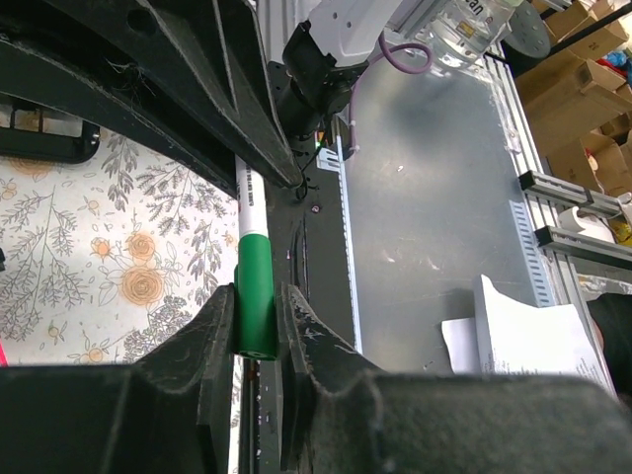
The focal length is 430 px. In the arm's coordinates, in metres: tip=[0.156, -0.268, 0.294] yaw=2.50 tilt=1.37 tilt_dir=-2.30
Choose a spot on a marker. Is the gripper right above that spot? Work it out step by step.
Marker: at (254, 271)
Spot straight below the gripper: (145, 395)
Gap right in the image ≈ -0.009 m (as if seen from straight overhead; perspective puts the point's pixel right of the landing spot)
Gap up in the image ≈ 0.001 m
Image right, in the arm's axes = (cos(yaw), sin(yaw)) = (cos(2.50), sin(2.50)) = (-0.801, 0.598)
Image up, in the arm's axes = (-sin(yaw), cos(yaw)) = (-0.598, -0.801)
Move = gap right × image right + gap up × image up = -0.009 × (-0.801, 0.598) + 0.001 × (-0.598, -0.801) = (0.007, -0.006) m
New position = tip + move = (0.156, -0.268) + (0.007, -0.006) = (0.163, -0.274) m
Distance to move = √(0.007² + (-0.006)²) = 0.009 m
Lined up (within 0.02 m)? 0.009 < 0.02, so yes
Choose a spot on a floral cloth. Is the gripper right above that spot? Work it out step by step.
Floral cloth: at (112, 227)
Spot straight below the gripper: (145, 395)
Gap right in the image ≈ -0.055 m
Gap up in the image ≈ 0.159 m
Image right, in the arm's axes = (cos(yaw), sin(yaw)) = (cos(2.50), sin(2.50)) = (-0.801, 0.598)
Image up, in the arm's axes = (-sin(yaw), cos(yaw)) = (-0.598, -0.801)
Move = gap right × image right + gap up × image up = -0.055 × (-0.801, 0.598) + 0.159 × (-0.598, -0.801) = (-0.051, -0.160) m
New position = tip + move = (0.156, -0.268) + (-0.051, -0.160) = (0.105, -0.428) m
Distance to move = √((-0.051)² + (-0.160)²) = 0.168 m
Lined up (within 0.02 m)? 0.168 ≥ 0.02, so no
